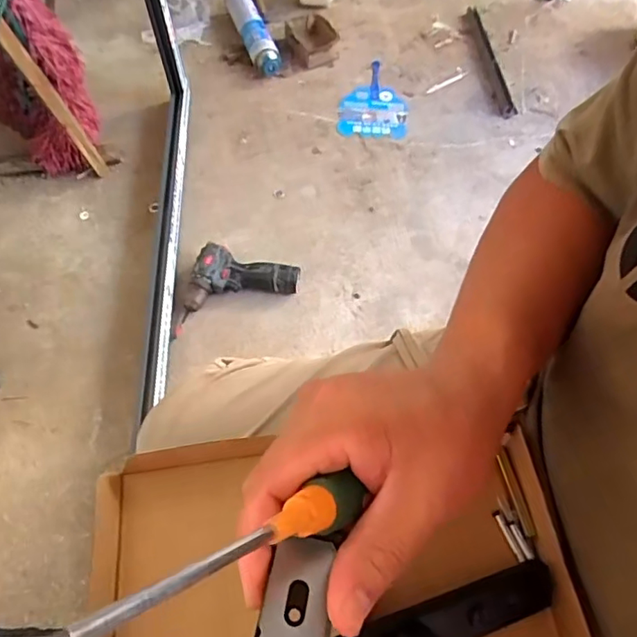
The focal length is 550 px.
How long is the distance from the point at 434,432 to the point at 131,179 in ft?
3.924

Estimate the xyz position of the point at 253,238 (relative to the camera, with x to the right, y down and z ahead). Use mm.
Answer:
(-138, -168, 1162)

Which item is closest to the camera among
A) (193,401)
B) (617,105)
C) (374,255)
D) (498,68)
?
(617,105)

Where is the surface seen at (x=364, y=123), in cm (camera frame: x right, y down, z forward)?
(11.3, -48.4, 137.4)

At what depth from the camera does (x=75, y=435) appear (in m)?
0.951

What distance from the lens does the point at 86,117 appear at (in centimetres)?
126.2

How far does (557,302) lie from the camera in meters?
0.350

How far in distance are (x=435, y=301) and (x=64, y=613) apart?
823 millimetres

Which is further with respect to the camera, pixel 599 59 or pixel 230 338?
pixel 599 59

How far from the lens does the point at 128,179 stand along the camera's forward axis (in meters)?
1.277

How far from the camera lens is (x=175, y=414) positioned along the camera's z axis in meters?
0.421

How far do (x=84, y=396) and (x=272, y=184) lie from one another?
0.619 metres

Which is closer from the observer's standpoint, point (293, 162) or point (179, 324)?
point (179, 324)

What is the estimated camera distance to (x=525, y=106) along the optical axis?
4.676ft

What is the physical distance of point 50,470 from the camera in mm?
914

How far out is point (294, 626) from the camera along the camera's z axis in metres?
0.231

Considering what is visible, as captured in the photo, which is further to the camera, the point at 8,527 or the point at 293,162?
the point at 293,162

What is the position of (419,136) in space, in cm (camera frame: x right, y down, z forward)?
(24.7, -44.9, 136.2)

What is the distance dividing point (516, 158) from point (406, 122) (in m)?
0.284

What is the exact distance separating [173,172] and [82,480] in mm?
668

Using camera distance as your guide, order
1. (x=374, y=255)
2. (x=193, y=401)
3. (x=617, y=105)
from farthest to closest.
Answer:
(x=374, y=255) > (x=193, y=401) > (x=617, y=105)

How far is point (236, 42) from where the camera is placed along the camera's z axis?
1565mm
